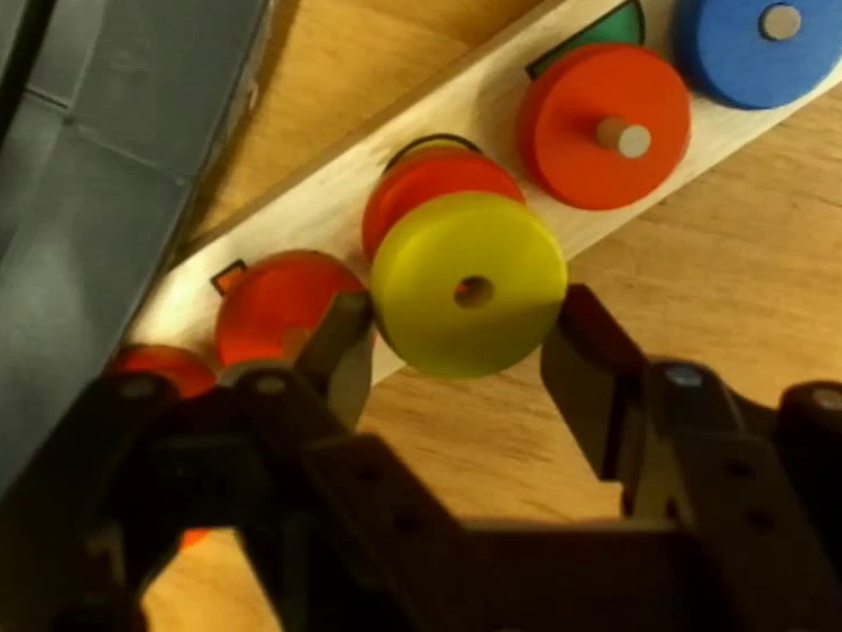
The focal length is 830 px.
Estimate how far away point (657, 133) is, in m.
0.174
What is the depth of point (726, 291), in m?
0.222
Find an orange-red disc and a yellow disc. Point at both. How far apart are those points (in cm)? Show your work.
Orange-red disc: at (613, 82), depth ≈ 17.1 cm
Yellow disc: at (466, 287), depth ≈ 15.9 cm
Offset across the image ≈ 5.2 cm
Depth offset = 17.1 - 15.9 = 1.2 cm
Straight-line distance = √(offset across the image² + depth offset²) = √(5.2² + 1.2²) = 5.3 cm
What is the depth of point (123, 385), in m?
0.121
